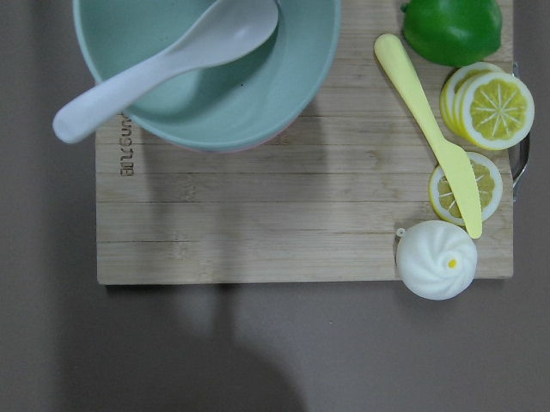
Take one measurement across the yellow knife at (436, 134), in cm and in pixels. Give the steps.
True size ≈ 16.5 cm
Edges: (384, 34), (482, 222)
Size in pixels = √((482 - 384)² + (222 - 34)²) = 212 px
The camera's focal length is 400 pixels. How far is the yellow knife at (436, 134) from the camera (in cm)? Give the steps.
Depth = focal length · true size / size in pixels = 400 · 16.5 / 212 = 31.1 cm
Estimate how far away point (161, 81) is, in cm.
21.2
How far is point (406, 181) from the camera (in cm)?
31.5
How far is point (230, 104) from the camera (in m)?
0.256
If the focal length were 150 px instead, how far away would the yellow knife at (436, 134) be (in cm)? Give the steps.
Depth = focal length · true size / size in pixels = 150 · 16.5 / 212 = 11.7 cm
